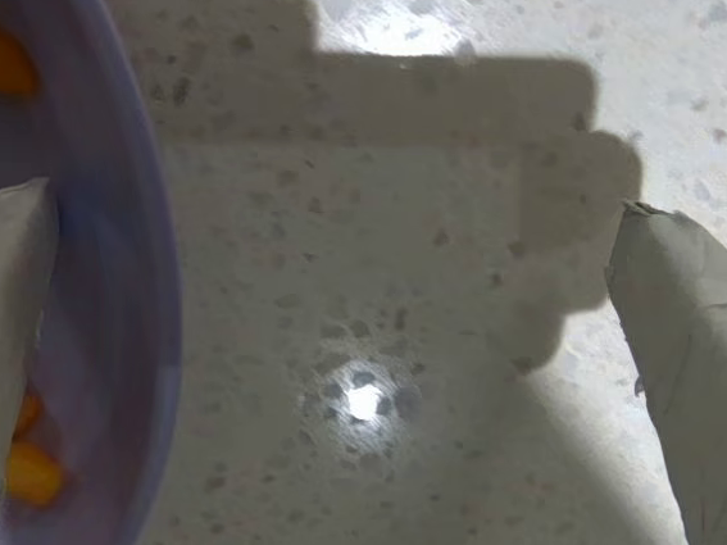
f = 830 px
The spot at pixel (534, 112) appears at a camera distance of 135 millimeters.
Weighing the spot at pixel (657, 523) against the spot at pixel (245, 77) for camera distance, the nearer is the spot at pixel (245, 77).
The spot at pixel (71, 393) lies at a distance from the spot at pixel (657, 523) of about 116 millimeters.
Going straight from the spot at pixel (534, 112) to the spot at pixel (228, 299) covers 59 millimeters.
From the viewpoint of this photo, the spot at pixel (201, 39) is 124 millimeters away.
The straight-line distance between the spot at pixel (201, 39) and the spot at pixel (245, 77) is 9 millimeters.
